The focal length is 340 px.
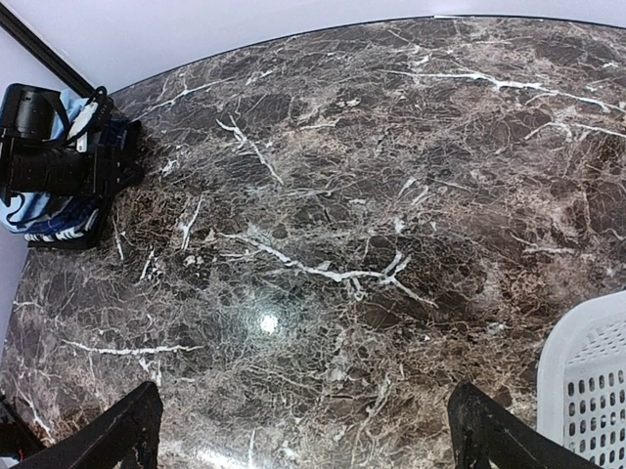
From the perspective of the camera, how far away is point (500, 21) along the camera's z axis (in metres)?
0.337

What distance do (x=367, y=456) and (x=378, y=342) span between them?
0.094 metres

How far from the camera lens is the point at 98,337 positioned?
368mm

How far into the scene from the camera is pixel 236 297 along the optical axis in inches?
12.49

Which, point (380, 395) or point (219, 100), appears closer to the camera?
point (380, 395)

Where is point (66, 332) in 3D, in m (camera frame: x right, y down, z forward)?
(-0.355, 0.145, 0.398)

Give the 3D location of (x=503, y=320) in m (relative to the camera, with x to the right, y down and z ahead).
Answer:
(0.155, 0.067, 0.223)

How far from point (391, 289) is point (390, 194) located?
0.089 m

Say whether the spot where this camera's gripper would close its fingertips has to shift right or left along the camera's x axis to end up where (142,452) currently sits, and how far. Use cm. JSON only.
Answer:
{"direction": "left", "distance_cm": 4.9}

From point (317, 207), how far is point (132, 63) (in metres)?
0.584

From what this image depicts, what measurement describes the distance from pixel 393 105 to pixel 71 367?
53.8 cm

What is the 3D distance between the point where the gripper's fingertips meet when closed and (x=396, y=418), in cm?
17.3

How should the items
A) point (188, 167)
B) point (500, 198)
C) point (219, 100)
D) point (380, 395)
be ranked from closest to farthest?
point (380, 395), point (500, 198), point (188, 167), point (219, 100)

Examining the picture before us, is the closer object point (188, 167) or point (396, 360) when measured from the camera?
point (396, 360)

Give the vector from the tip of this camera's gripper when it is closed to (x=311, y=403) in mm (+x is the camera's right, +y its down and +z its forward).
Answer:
(6, 86, 159)

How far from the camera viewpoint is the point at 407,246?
10.89 inches

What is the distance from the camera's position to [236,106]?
434 millimetres

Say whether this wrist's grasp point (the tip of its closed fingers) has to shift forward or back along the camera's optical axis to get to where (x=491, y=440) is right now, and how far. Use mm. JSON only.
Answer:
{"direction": "back", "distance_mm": 28}

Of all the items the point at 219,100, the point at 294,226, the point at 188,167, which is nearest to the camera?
the point at 294,226

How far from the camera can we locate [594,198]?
8.80 inches

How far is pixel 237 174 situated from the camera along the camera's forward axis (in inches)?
15.01

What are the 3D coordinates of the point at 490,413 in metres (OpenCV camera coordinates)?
(0.048, 0.046, 0.069)

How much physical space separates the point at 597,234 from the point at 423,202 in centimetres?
16.7

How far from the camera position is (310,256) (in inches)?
12.06

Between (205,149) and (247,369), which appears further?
(205,149)

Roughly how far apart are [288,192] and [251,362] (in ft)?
0.561

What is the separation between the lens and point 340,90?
377 millimetres
